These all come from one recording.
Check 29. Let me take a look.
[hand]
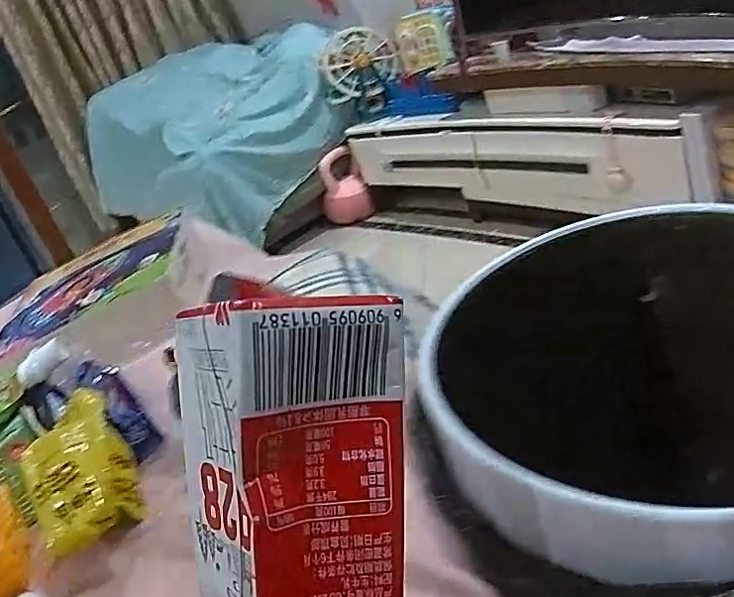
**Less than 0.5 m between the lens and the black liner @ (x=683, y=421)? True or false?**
true

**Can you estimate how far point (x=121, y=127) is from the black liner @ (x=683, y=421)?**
roughly 2.326 m

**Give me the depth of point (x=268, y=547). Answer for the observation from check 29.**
roughly 0.094 m

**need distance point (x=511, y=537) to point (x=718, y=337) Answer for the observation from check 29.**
roughly 0.187 m

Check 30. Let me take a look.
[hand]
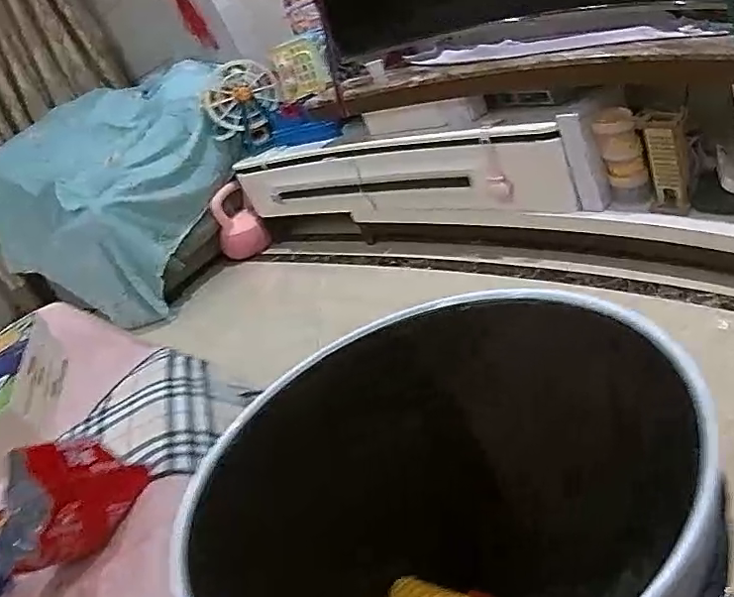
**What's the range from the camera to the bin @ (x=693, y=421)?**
roughly 0.172 m

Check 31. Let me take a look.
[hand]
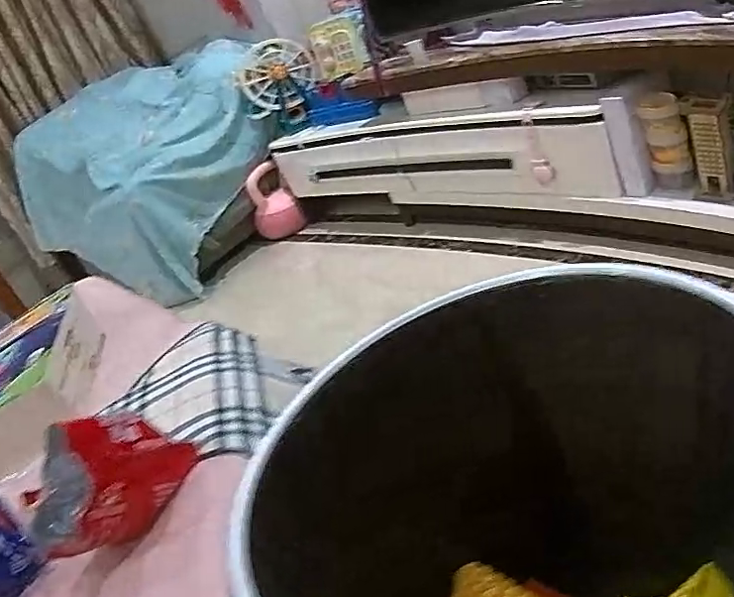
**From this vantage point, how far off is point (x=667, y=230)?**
roughly 1.164 m

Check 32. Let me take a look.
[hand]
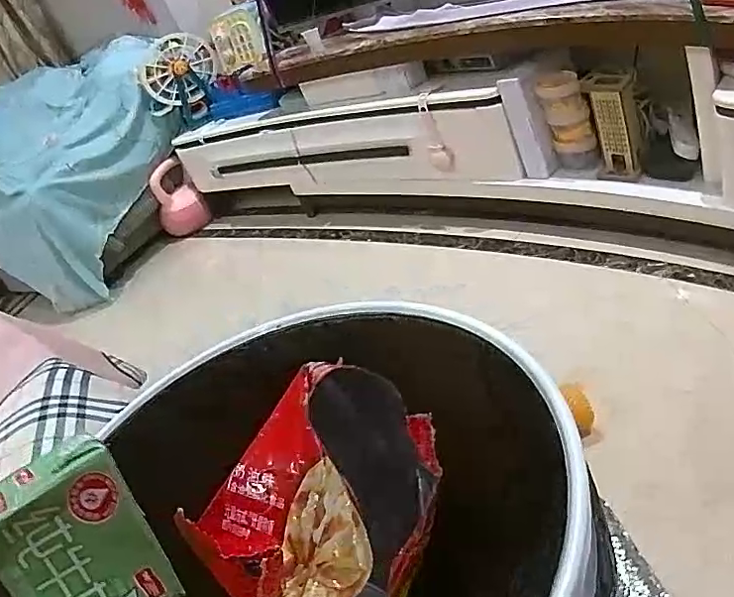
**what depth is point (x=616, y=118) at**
roughly 1.060 m

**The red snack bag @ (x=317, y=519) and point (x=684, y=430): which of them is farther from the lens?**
point (x=684, y=430)

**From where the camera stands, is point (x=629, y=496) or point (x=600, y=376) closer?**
point (x=629, y=496)

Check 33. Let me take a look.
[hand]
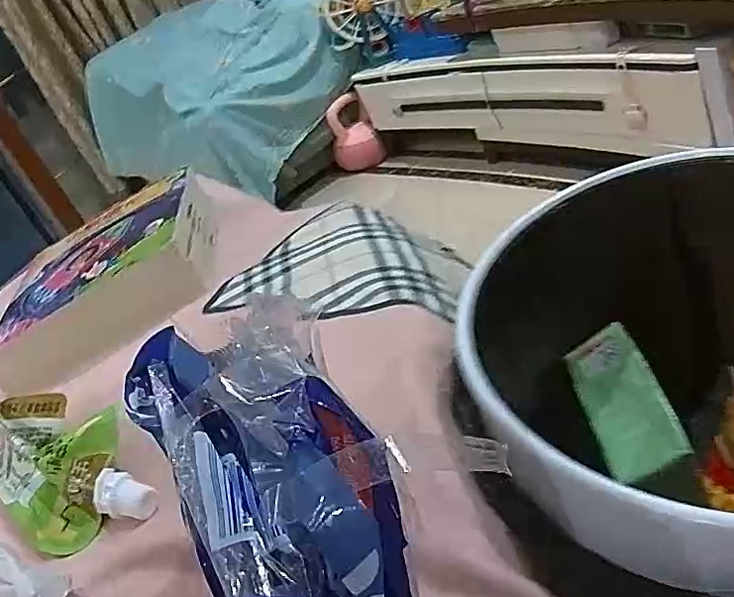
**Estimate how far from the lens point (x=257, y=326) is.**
roughly 0.138 m

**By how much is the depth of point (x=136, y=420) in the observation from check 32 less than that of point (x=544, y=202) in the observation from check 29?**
1.261 m

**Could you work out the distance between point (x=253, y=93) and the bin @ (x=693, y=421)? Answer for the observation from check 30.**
roughly 1.943 m

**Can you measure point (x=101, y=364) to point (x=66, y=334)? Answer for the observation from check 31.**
roughly 0.044 m

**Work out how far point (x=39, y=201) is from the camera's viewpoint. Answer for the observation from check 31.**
roughly 2.206 m

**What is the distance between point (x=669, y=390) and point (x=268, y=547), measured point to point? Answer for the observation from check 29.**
roughly 0.276 m

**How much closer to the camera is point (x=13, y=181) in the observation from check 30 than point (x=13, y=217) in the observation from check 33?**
1.513 m

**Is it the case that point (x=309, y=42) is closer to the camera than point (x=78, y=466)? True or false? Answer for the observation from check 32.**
false

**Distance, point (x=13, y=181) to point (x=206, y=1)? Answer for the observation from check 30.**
roughly 0.993 m

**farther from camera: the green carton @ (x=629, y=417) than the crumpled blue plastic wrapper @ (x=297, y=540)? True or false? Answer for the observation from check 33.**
true

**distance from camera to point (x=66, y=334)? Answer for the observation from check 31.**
roughly 0.446 m

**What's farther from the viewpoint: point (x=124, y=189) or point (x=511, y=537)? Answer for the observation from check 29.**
point (x=124, y=189)

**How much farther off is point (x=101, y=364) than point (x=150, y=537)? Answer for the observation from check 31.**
roughly 0.226 m

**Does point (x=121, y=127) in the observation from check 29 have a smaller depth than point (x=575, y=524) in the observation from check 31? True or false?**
false

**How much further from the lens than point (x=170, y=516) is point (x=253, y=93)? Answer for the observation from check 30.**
roughly 1.652 m

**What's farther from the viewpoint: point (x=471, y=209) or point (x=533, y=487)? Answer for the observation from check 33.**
point (x=471, y=209)

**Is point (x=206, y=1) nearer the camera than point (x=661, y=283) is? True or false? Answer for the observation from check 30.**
false

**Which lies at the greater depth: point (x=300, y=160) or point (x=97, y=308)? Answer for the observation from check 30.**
point (x=97, y=308)

